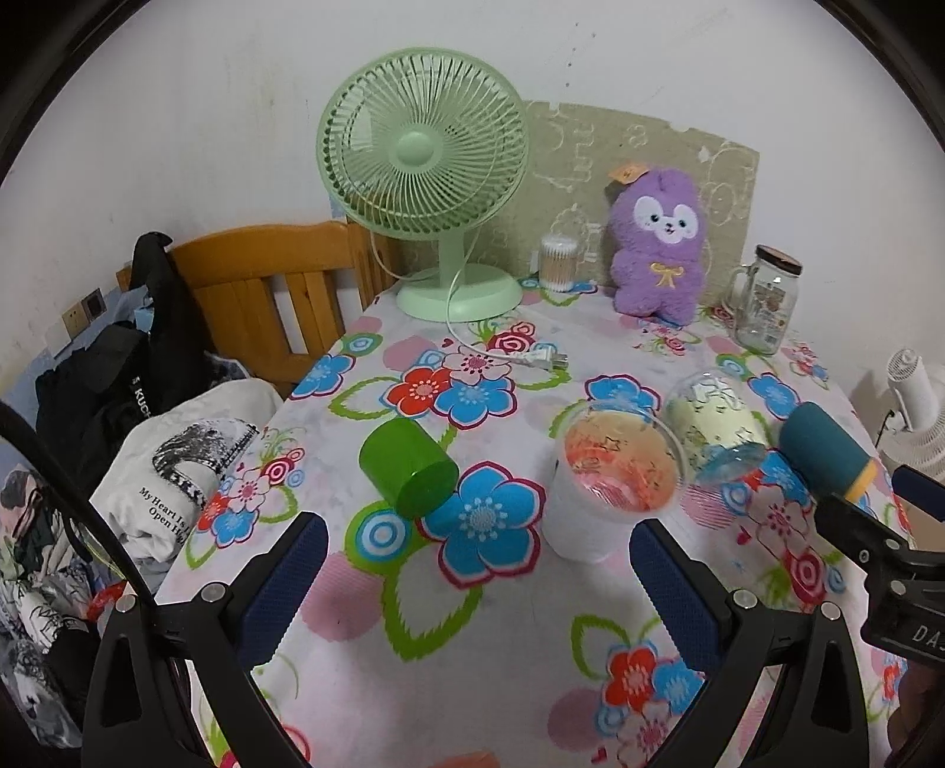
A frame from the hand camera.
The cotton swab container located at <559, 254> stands 0.073m high.
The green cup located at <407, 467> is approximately 0.047m in width.
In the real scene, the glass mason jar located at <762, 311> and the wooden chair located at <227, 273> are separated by 0.945m, point to point.
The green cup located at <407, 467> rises 0.049m from the tabletop.
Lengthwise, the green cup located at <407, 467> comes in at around 0.066m.
